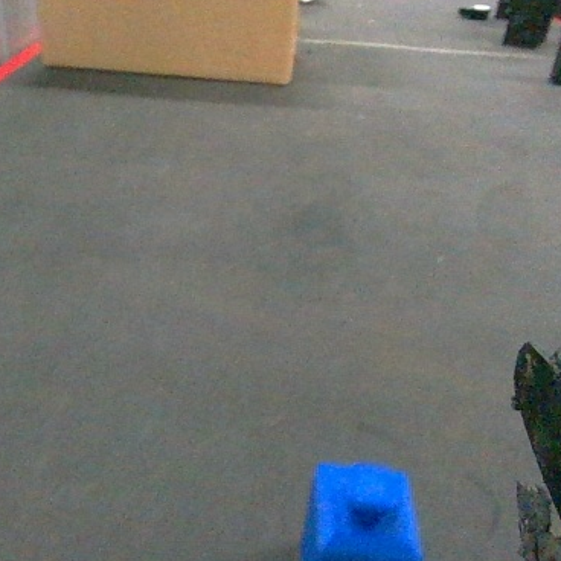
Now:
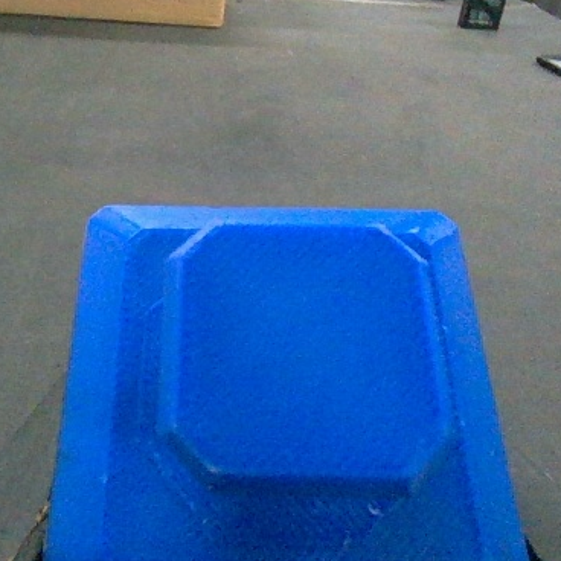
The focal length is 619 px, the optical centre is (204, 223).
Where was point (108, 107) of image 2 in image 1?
[163, 184]
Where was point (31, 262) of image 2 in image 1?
[60, 391]
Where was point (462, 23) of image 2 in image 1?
[555, 79]
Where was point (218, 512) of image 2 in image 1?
out of view
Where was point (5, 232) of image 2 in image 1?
[37, 347]
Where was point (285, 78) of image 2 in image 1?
[355, 149]
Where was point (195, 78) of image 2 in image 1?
[258, 148]
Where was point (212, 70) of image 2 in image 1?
[276, 138]
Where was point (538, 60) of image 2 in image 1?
out of view
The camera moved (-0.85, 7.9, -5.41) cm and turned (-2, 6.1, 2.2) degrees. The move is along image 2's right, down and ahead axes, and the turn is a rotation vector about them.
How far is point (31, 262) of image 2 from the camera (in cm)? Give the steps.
Same point in image 1: (60, 391)
Lens distortion: small
Without the rotation = (60, 391) rotated by (2, -6.1, -2.2) degrees = (-3, 380)
Disparity in y = 380 - 262 = 118 px
Pixels from centre = 380 - 223 = 157 px
Depth = (focal length × move down - pixels from centre × move ahead) / disparity = (619 × 7.9 - 157 × (-5.41)) / 118 = (4890.1 - (-849.37)) / 118 = 5739.47 / 118 = 48.6 cm
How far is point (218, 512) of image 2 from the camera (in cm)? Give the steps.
Same point in image 1: out of view, so can't triangulate
Depth by eye ≈ 6.1 cm
